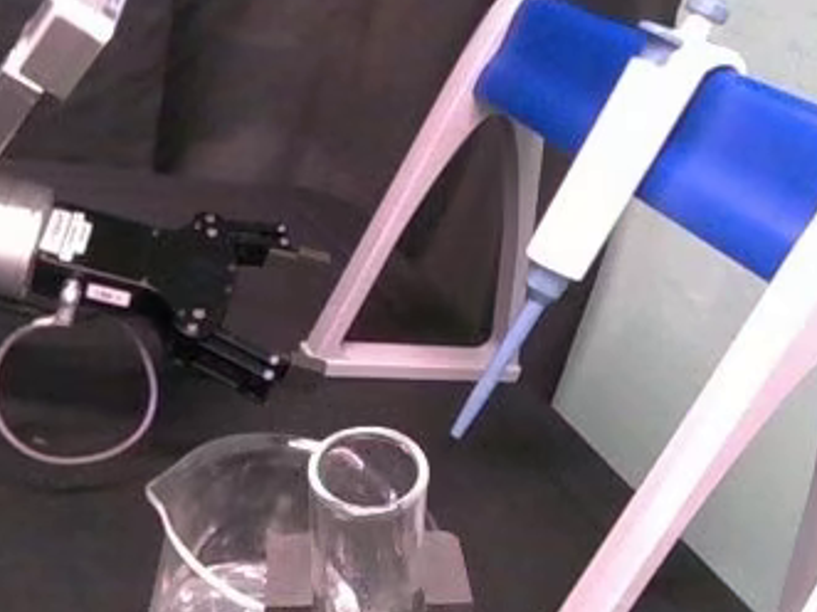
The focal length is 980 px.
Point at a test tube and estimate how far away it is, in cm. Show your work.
Pixel: (366, 472)
Opposite edges: (314, 594), (420, 594)
Size in pixels = 420 - 314 = 106 px
True size: about 1.5 cm
Distance from the camera = focal length * true size / size in pixels = 980 * 1.5 / 106 = 13.9 cm
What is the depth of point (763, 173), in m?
0.40
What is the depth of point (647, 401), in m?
1.01
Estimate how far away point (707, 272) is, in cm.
93.2
